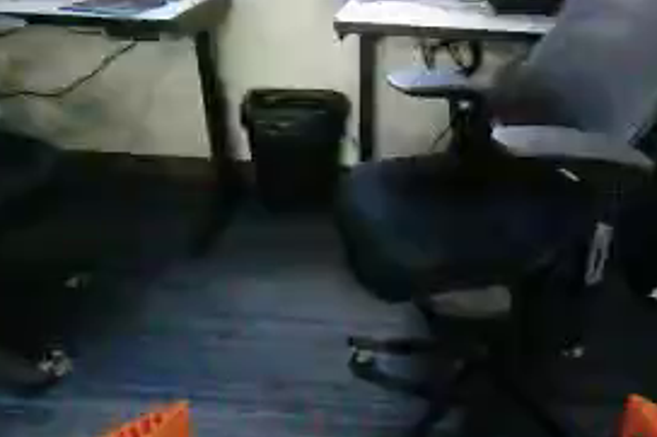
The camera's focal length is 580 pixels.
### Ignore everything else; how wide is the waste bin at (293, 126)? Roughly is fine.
around 31 cm

